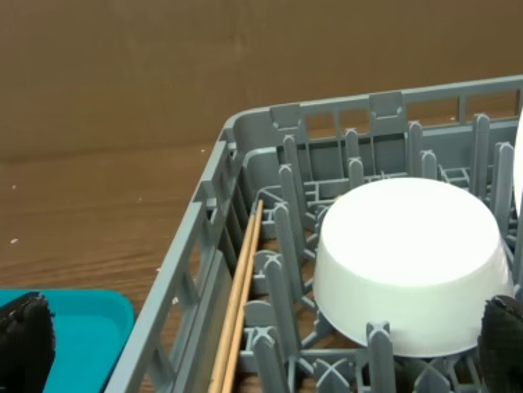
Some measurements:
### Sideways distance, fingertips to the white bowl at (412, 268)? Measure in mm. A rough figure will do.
It comes to 74 millimeters right.

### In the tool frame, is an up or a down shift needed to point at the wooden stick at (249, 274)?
Shift down.

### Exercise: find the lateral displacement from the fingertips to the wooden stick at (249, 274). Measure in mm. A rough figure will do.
Maybe 14 millimeters left.

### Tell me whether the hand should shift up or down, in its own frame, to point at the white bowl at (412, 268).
You'd move down.

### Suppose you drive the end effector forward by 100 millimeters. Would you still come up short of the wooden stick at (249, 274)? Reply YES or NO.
YES.

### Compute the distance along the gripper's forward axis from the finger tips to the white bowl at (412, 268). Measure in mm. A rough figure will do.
111 millimeters or so.

